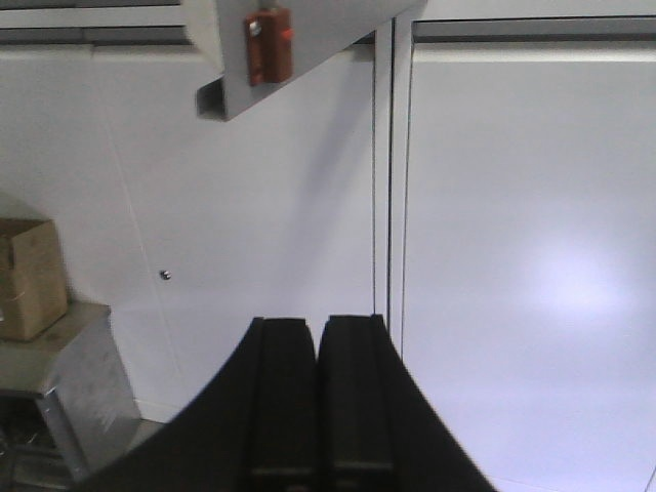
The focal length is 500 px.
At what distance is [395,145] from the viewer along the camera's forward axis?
700 millimetres

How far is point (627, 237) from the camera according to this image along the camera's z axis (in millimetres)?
681

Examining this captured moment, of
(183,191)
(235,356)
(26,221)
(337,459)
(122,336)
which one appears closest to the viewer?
(337,459)

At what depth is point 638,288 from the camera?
2.369 feet

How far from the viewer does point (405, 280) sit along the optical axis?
83.4 cm

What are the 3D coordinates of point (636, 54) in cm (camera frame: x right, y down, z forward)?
(35.4, -18.7, 56.4)

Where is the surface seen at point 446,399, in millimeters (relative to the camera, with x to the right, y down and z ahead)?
(242, 326, 945)

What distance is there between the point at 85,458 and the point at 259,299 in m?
0.494

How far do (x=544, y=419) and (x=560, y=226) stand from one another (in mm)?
407

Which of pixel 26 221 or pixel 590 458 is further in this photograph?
pixel 26 221

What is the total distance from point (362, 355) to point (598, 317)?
2.620ft

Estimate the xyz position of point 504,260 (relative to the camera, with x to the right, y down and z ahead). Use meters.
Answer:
(0.282, 0.056, 0.760)

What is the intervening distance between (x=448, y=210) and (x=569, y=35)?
0.882 feet

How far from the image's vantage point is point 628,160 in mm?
622

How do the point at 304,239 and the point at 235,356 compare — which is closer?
the point at 235,356

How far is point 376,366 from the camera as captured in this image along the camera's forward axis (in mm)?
95

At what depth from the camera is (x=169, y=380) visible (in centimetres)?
116.0

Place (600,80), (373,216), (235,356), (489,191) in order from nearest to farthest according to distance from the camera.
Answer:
(235,356) → (600,80) → (489,191) → (373,216)

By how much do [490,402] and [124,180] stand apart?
0.769 m

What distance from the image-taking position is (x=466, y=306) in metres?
0.832

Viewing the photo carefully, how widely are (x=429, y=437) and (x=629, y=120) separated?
64.6cm

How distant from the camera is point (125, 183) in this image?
35.76 inches

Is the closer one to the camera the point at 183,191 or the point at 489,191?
the point at 489,191
